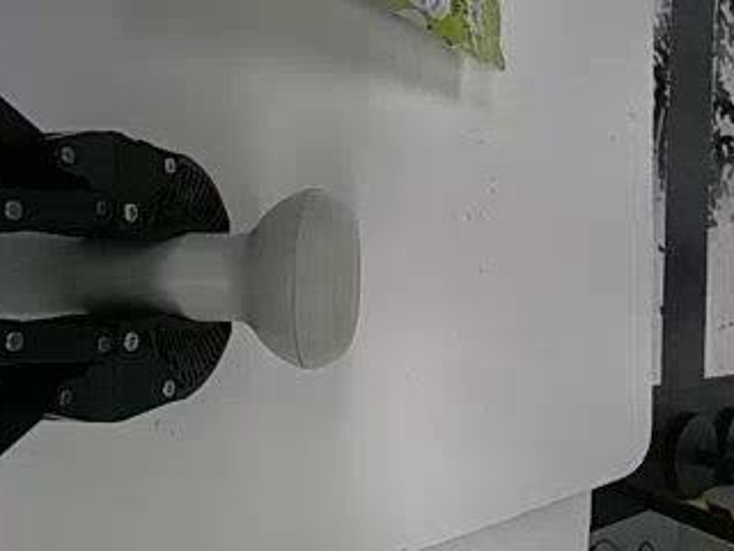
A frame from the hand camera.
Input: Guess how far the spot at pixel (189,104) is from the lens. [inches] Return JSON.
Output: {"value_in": 9.7}
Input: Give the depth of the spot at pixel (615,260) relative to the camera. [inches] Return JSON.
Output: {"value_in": 16.5}
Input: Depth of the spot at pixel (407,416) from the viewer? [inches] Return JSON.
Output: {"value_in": 12.3}
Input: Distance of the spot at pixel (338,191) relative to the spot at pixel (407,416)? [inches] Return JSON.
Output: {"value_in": 5.7}
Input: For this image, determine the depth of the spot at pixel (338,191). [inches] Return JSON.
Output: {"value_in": 11.3}
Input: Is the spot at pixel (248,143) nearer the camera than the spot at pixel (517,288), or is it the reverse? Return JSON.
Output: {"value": "spot at pixel (248,143)"}
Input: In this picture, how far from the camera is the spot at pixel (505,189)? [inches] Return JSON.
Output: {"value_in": 13.9}
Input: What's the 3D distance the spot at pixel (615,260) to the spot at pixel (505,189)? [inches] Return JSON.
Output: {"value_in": 5.6}
